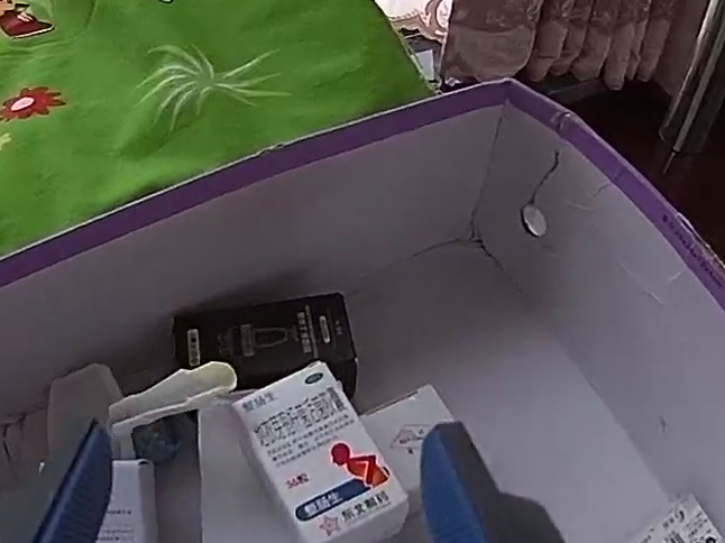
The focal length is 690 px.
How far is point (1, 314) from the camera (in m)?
0.27
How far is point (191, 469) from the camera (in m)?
0.31
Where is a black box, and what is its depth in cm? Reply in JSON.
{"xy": [267, 340], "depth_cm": 31.5}
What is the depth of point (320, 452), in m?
0.24
